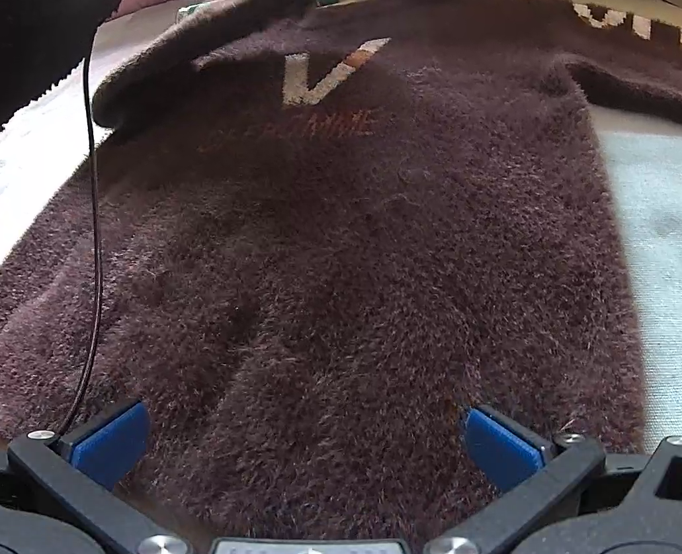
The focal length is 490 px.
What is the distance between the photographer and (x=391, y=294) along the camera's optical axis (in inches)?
9.13

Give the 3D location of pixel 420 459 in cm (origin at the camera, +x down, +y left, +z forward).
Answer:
(7.0, -3.1, 17.8)

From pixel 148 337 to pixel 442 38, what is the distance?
0.355 m

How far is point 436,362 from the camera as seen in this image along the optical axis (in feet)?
0.669

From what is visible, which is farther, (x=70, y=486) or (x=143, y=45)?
(x=143, y=45)

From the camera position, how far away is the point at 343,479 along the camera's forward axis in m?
0.179

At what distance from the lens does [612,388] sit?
17.0 centimetres

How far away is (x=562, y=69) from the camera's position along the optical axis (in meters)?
0.300

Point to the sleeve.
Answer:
(194, 44)

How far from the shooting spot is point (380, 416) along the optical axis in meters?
0.193

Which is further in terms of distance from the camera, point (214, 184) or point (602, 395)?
point (214, 184)

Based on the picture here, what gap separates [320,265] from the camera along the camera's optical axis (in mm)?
256

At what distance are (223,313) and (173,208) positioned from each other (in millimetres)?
116

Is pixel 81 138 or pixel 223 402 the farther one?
pixel 81 138

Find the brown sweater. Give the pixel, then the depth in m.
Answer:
[327,247], 0.263 m

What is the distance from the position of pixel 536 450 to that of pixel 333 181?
233 mm

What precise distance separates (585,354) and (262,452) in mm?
142

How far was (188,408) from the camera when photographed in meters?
0.216

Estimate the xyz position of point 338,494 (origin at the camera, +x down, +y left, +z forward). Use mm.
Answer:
(83, 0, 176)
